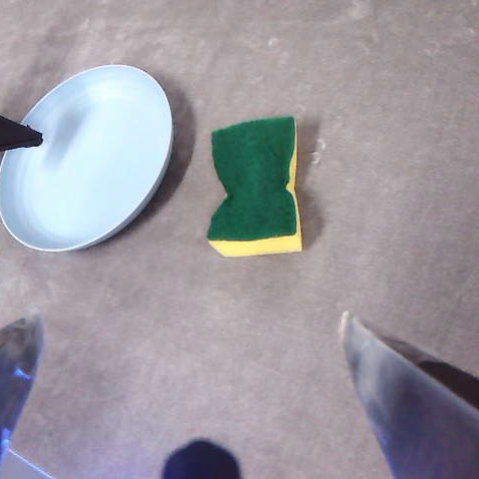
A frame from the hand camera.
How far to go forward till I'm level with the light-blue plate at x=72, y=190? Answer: 316 millimetres in the pointing direction.
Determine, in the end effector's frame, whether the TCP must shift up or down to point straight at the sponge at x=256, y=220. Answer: It's down.
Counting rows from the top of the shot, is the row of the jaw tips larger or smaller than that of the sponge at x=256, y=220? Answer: The row number is larger for the jaw tips.
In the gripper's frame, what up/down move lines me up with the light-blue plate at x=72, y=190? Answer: Go 44 millimetres down.
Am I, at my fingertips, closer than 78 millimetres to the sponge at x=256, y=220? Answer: no
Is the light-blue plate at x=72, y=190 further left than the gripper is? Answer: yes
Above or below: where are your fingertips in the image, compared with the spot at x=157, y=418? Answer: In the image, the fingertips are above the spot at x=157, y=418.
